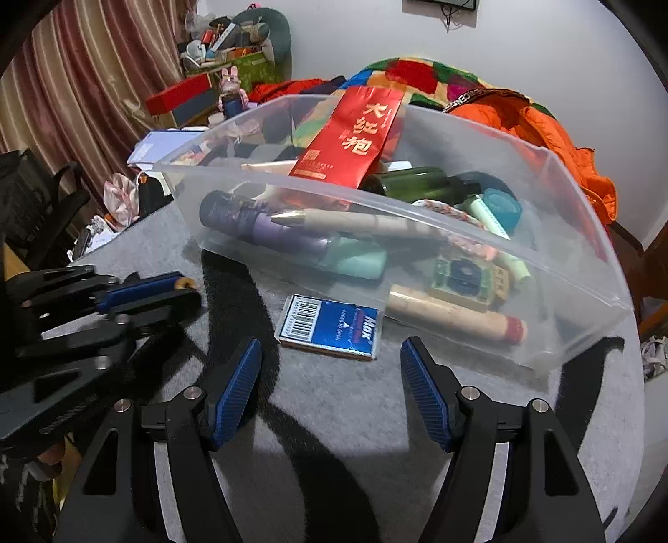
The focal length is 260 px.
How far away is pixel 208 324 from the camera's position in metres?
0.134

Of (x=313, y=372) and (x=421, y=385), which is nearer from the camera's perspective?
(x=421, y=385)

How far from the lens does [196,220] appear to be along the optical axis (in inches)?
5.88

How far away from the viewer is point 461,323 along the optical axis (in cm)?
11.2

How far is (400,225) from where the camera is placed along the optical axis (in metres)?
0.085

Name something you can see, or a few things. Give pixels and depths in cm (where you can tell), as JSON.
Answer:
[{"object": "blue box", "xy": [329, 326], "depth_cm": 12.6}, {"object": "clear bin", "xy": [585, 292]}]

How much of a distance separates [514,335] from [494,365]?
0.025 metres

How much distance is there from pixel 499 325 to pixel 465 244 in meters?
0.053

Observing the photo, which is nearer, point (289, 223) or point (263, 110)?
point (289, 223)

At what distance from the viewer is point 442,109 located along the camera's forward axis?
1.436 ft

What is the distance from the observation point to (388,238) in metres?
0.093

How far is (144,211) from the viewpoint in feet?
1.713

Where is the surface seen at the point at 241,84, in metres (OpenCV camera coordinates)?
(-0.520, -1.156, 1.161)

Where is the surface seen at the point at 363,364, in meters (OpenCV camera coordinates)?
(0.017, 0.043, 0.120)

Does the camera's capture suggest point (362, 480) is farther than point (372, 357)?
No

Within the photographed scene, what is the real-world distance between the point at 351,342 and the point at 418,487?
0.079m

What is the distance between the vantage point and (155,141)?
649 millimetres

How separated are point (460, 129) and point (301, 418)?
0.748 feet
